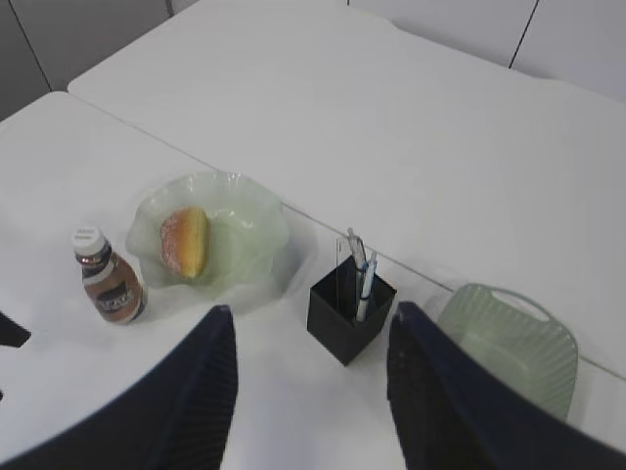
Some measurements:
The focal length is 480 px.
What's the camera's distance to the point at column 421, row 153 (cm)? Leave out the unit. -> 85.0
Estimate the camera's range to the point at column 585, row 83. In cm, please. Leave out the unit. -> 98.8
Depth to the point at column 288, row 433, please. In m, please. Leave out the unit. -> 0.553
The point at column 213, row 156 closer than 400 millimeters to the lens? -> nope
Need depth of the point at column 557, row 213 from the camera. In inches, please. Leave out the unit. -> 30.3
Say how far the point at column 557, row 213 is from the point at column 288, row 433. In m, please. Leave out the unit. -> 0.533
